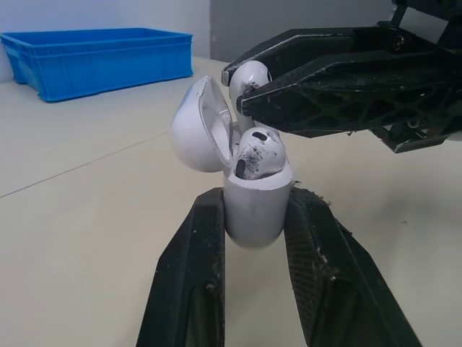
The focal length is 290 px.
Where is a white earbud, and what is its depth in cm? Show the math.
Location: (262, 157)
Edge pixels: (260, 127), (260, 178)
Size in the image = 178 − 127 = 51 px
Physical size ≈ 1.4 cm
Distance from the camera = focal length × physical size ÷ size in the image = 290 × 1.4 ÷ 51 = 8.0 cm
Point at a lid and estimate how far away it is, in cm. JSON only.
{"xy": [203, 123], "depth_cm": 7.9}
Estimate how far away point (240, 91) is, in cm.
9.5
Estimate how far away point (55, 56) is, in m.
0.419
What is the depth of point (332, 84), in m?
0.090
